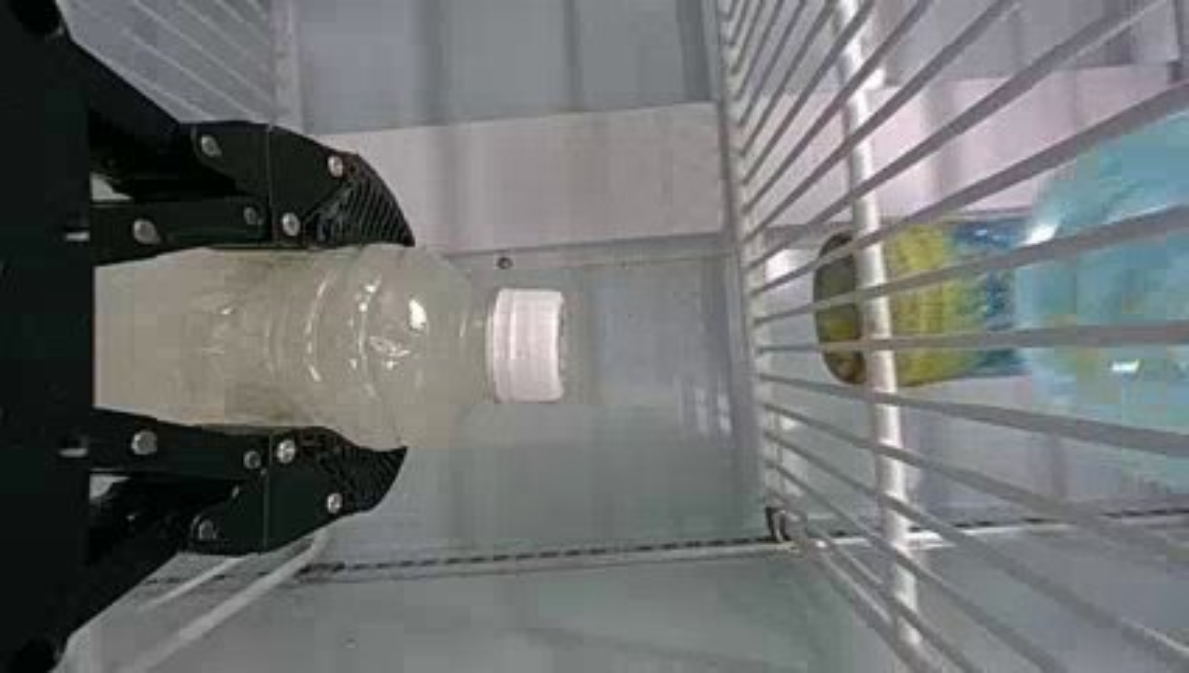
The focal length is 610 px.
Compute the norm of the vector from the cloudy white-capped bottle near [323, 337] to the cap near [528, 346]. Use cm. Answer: Straight-line distance, the cloudy white-capped bottle to the cap: 4.7 cm.
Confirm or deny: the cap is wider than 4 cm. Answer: No.
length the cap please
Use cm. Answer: The overall length of the cap works out to 2.8 cm.
